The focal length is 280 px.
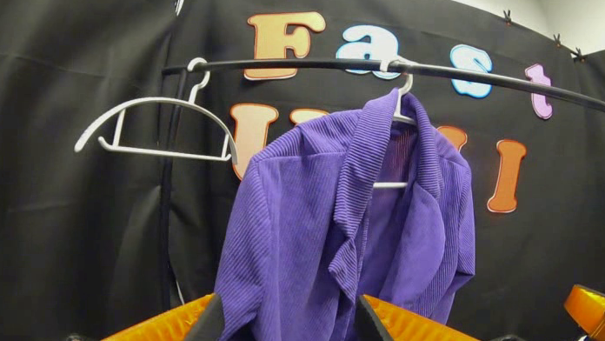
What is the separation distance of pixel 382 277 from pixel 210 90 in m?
0.803

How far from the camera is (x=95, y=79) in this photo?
0.574 metres

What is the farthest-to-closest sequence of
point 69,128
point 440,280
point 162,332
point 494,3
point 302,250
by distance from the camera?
point 494,3
point 69,128
point 440,280
point 302,250
point 162,332

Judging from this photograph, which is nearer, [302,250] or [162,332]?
[162,332]

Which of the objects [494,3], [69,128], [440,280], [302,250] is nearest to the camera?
[302,250]

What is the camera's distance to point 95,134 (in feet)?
1.964

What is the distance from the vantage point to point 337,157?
0.899 ft

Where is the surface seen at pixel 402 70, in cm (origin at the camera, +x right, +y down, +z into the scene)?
(13.3, -15.1, 33.0)

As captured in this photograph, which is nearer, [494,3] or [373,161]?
[373,161]

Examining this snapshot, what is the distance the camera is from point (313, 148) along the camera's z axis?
0.268 m

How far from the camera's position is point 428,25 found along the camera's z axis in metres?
0.798

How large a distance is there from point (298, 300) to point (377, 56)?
84.2cm

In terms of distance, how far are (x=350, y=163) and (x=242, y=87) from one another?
67.5cm

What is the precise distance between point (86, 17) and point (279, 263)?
0.848m

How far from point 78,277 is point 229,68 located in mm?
735

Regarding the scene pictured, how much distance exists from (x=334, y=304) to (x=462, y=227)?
24.2 cm

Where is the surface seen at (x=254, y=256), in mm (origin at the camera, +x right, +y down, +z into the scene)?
(-39, 80, 217)

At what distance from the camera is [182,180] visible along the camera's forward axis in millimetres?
880

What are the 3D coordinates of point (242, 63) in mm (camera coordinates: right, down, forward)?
(-93, -189, 395)

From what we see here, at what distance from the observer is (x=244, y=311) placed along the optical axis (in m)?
0.210

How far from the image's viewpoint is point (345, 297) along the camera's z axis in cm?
30.3

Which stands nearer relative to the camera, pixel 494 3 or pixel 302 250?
pixel 302 250

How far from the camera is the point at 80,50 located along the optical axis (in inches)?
19.48
